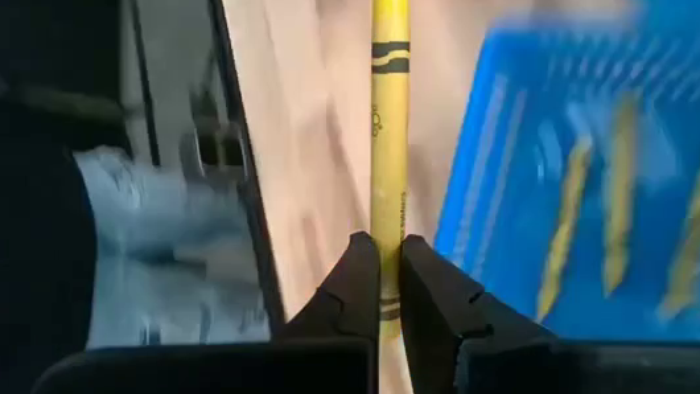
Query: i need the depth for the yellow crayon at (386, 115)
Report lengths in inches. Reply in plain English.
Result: Seen from the camera, the yellow crayon at (386, 115) lies at a depth of 3.7 inches.
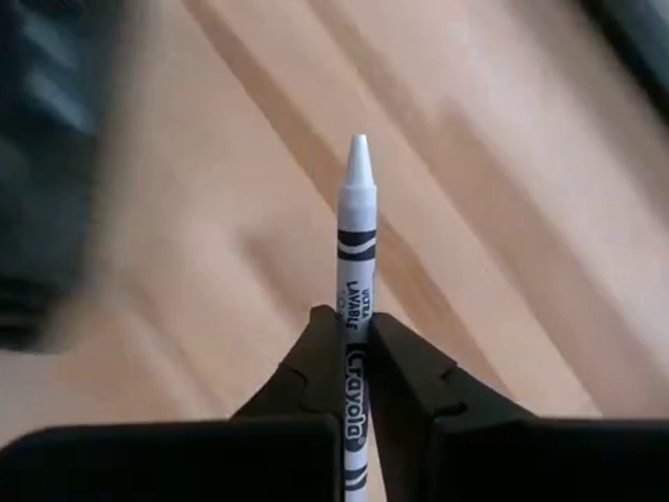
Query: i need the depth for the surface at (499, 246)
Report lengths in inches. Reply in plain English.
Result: Seen from the camera, the surface at (499, 246) lies at a depth of 7.8 inches.
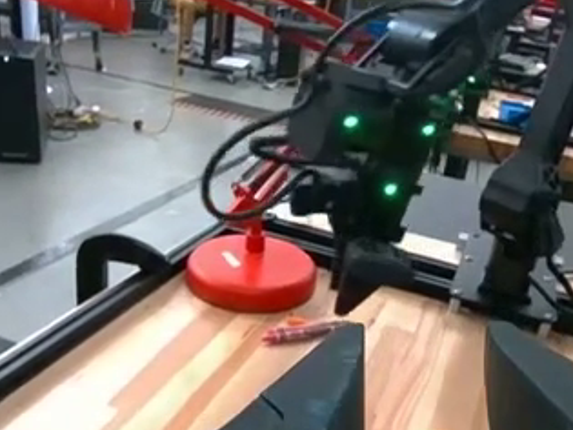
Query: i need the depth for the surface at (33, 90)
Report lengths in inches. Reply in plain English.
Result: Seen from the camera, the surface at (33, 90) lies at a depth of 139.8 inches.
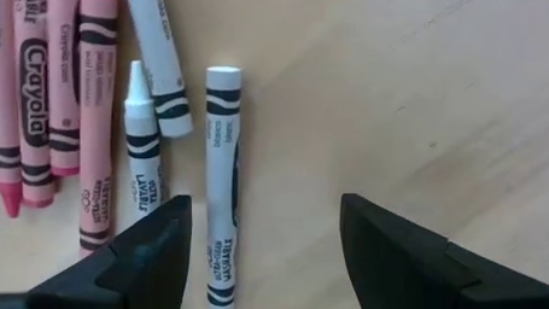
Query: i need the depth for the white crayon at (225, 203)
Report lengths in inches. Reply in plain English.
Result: Seen from the camera, the white crayon at (225, 203) lies at a depth of 4.3 inches.
